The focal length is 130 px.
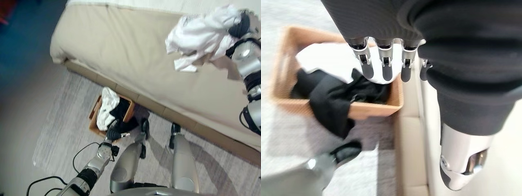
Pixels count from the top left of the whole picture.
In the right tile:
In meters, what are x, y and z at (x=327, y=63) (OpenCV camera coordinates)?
(-0.224, -0.139, 0.429)

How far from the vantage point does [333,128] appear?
45.4 cm

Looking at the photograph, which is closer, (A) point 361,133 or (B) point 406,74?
(B) point 406,74

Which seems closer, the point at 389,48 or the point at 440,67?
the point at 440,67

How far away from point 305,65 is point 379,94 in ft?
0.865

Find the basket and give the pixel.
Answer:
(285, 48)

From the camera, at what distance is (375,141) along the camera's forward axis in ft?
2.034

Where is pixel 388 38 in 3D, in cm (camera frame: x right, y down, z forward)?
(-0.4, -4.5, 8.6)

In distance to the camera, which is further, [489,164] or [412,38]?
[489,164]

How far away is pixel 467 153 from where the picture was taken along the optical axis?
0.235ft

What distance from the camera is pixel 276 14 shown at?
0.667m

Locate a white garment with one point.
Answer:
(322, 57)

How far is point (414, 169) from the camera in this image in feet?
1.339

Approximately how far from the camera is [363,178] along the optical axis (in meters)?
0.550

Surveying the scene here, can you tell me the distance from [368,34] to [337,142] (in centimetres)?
58.0

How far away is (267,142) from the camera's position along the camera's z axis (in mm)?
482

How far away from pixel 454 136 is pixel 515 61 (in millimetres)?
44

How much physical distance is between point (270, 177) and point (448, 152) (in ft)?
0.798

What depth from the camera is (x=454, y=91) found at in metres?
0.059
